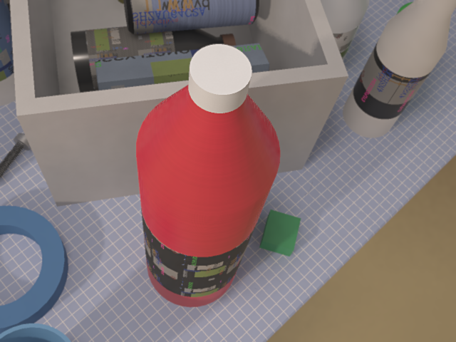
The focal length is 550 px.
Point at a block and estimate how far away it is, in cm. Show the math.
Pixel: (280, 233)
Edges: (275, 252), (285, 214)
Size in pixels = √((285 - 275)² + (252 - 214)²) = 39 px
True size ≈ 3.9 cm
Distance from the camera = focal length · true size / size in pixels = 550 · 3.9 / 39 = 55.0 cm
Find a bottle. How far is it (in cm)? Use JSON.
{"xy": [204, 177], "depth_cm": 29.9}
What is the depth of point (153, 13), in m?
0.54
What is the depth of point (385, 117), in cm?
58.9
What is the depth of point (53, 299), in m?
0.50
